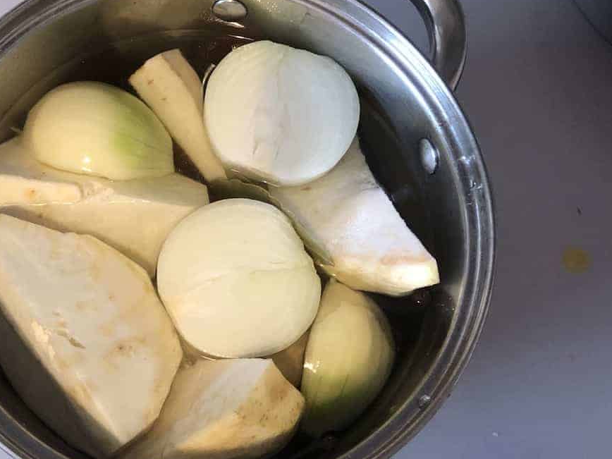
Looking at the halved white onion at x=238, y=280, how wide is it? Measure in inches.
2.9 in
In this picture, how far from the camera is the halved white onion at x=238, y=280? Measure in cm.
40.0 cm
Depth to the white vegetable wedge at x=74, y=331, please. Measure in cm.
39.1 cm
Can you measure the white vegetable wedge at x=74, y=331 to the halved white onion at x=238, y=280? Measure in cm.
7.4 cm
